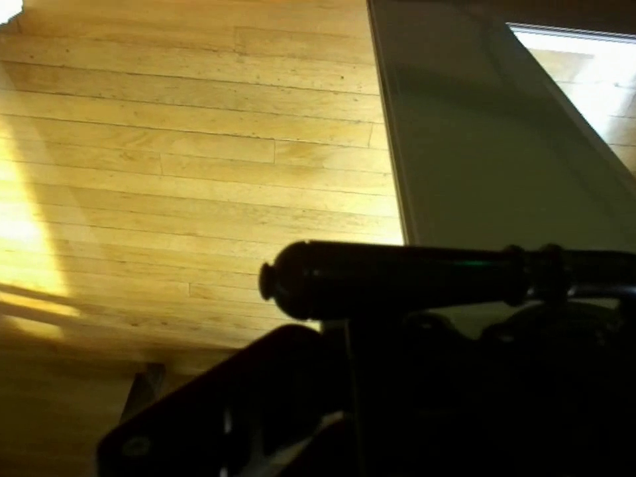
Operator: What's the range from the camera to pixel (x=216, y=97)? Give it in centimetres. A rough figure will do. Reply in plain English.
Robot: About 114 centimeters from the camera.
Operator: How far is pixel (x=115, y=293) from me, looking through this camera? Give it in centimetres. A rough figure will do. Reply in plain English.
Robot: Its depth is about 163 centimeters.
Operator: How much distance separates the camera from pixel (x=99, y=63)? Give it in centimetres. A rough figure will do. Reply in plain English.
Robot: It's about 110 centimeters away.
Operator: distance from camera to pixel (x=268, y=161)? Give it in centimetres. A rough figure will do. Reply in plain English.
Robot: Looks like 126 centimeters.
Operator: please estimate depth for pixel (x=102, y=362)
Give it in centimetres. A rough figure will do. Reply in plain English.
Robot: 190 centimeters.
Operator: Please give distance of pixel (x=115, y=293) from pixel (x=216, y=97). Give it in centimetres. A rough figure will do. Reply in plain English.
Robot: Approximately 84 centimeters.
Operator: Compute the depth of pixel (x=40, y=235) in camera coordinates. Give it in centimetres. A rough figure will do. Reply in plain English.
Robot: About 146 centimeters from the camera.
